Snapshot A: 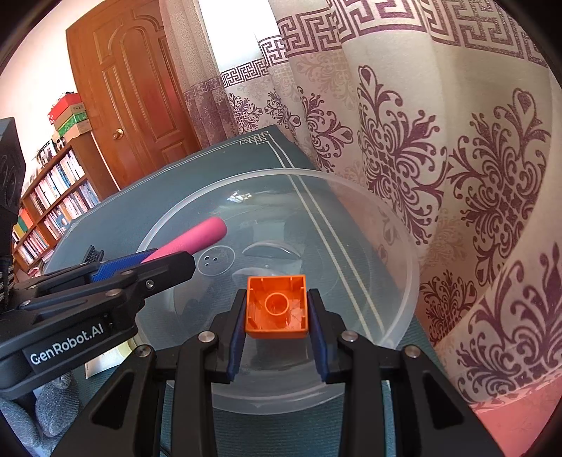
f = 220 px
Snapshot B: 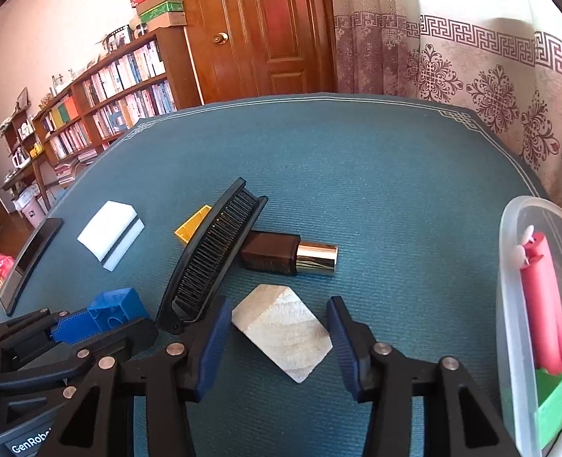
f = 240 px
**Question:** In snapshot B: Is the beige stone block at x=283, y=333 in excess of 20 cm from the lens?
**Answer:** Nope

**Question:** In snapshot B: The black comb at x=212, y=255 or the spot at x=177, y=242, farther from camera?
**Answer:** spot at x=177, y=242

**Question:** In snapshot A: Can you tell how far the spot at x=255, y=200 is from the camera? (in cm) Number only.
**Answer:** 24.0

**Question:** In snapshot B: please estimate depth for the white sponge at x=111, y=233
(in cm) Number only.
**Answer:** 17.0

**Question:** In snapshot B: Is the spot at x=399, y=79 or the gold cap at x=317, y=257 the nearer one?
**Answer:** gold cap at x=317, y=257

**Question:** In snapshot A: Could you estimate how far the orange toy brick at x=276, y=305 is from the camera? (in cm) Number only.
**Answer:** 11.3

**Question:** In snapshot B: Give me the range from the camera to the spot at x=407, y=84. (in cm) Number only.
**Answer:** 53.5

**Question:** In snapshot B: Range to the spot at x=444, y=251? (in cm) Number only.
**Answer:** 13.8

